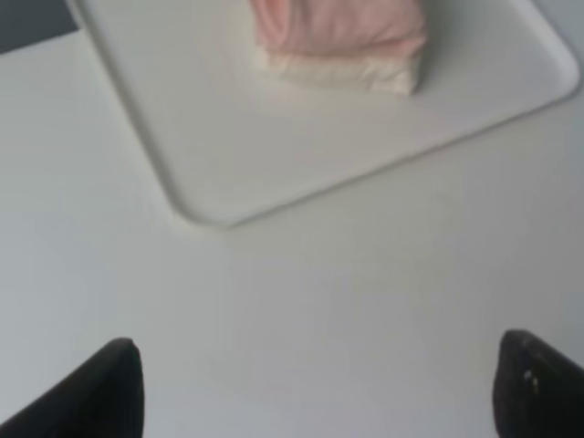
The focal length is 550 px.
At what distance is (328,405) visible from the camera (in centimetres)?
37.3

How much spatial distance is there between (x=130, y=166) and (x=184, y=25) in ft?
0.45

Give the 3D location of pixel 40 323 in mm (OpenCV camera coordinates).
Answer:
(-167, 72, 373)

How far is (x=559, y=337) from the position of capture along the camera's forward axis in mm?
412

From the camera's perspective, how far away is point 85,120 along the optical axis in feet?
1.41

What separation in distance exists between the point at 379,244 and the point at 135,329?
18.7 centimetres

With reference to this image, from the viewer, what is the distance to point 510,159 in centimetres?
46.0

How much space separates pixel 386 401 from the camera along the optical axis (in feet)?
1.25

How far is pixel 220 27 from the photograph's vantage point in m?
0.47

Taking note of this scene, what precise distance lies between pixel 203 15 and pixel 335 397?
0.33 m

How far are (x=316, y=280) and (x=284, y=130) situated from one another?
0.13 m

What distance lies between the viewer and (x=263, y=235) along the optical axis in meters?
0.41

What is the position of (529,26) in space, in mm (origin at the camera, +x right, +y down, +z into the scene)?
(215, -171, 505)

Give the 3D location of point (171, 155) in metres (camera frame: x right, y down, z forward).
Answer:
(-0.093, -0.047, 0.429)

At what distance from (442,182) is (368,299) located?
0.12 m

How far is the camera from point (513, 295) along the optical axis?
1.379ft

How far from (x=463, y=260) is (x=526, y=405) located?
345 millimetres

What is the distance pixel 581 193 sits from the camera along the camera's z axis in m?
0.46
